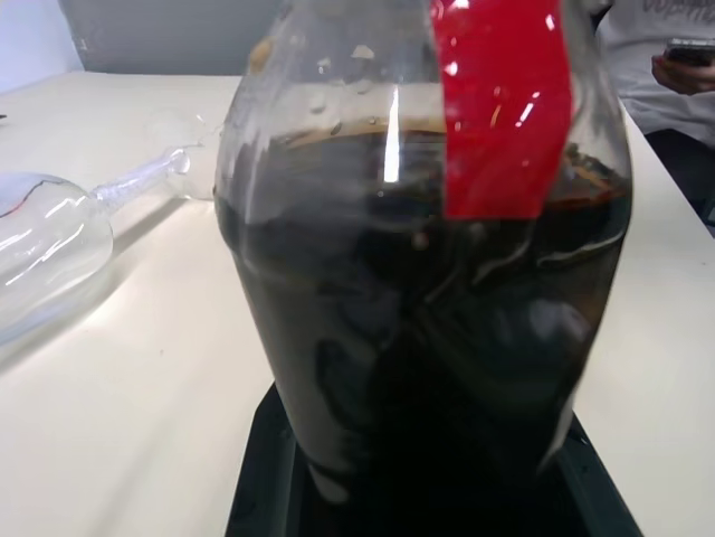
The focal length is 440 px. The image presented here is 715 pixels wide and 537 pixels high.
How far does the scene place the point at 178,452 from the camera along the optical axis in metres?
0.168

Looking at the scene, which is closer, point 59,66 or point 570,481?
point 570,481

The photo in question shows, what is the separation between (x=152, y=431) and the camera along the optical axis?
0.177 metres

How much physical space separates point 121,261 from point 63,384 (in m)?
0.095

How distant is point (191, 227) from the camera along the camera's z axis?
30.0 cm

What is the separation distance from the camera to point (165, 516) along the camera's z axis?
0.149 meters

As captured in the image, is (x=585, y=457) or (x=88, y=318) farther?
(x=88, y=318)

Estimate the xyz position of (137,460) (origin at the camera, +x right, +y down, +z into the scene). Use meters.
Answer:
(-0.083, 0.073, 0.167)

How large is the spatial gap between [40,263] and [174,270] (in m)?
0.072

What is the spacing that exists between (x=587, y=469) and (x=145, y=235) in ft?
0.965

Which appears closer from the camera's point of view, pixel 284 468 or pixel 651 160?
pixel 284 468

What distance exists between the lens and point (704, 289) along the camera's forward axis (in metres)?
0.231

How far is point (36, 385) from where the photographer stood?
0.197 metres

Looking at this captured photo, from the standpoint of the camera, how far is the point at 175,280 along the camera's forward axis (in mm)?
255

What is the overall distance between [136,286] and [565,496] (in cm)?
24.7

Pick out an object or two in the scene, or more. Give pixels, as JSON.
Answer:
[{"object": "dark drink", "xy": [425, 336]}, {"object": "seated person", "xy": [670, 67]}]

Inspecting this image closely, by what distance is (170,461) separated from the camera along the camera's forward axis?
6.52 inches

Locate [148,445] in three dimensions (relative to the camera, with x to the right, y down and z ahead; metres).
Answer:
(-0.082, 0.069, 0.171)
